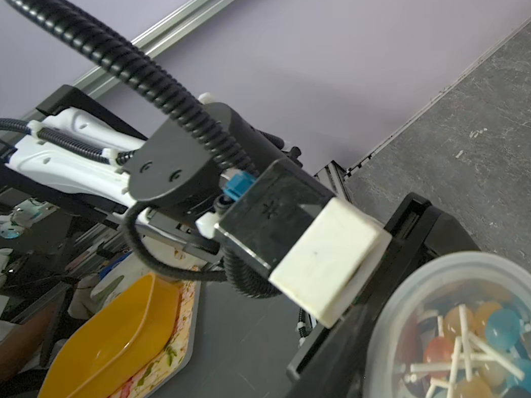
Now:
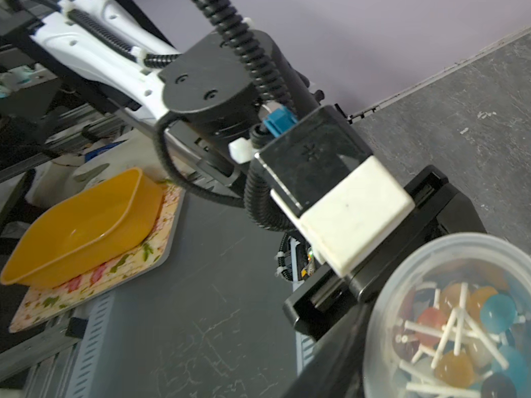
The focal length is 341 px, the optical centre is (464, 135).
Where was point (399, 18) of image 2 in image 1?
[374, 63]
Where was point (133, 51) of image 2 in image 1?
[104, 154]
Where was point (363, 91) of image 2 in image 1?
[357, 142]
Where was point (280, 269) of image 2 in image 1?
[302, 339]
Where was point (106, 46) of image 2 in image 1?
[79, 156]
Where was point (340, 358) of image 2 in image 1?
on the gripper
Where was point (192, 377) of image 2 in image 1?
out of view
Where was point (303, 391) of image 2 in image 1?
on the gripper
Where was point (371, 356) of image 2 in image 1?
moved
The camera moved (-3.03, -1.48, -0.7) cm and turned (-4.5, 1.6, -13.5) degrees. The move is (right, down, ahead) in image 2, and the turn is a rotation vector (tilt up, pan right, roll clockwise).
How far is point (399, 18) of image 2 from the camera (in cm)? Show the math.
In image 1: (374, 63)
Lens distortion: small, but non-square pixels can throw off triangulation
Depth by eye ~ 71.0 cm
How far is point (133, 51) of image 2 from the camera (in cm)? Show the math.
In image 1: (104, 154)
Lens distortion: small, but non-square pixels can throw off triangulation
Depth by eye ~ 27.2 cm
